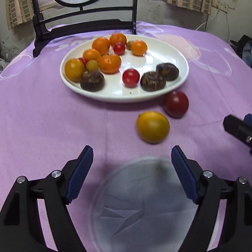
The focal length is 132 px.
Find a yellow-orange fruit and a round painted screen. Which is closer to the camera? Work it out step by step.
Yellow-orange fruit: pixel (152, 126), depth ~ 14.7 cm
Round painted screen: pixel (82, 27), depth ~ 35.0 cm
Depths: 14.7 < 35.0
Answer: yellow-orange fruit
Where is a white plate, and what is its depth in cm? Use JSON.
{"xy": [155, 52], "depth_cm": 30.0}
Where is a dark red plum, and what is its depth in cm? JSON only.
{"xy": [175, 104], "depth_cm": 17.3}
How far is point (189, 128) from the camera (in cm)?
18.2
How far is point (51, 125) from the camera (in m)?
0.175
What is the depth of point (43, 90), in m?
0.218
